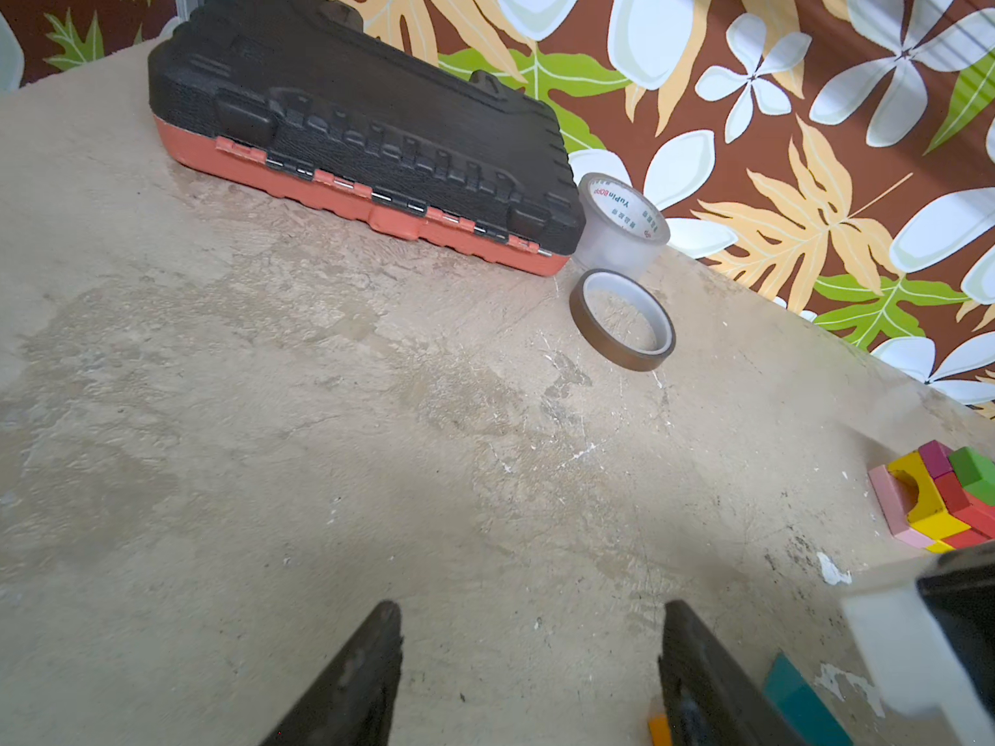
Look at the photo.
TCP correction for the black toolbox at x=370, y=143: Left by 9 cm; up by 9 cm
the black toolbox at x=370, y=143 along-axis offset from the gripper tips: 23 cm
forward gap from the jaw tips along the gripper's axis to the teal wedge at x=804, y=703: 6 cm
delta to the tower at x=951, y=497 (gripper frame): Right by 32 cm; down by 14 cm; forward by 19 cm
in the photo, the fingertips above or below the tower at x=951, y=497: Below
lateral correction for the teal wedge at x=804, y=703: Right
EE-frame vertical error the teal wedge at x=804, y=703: Down by 14 cm
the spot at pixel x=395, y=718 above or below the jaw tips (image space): Below
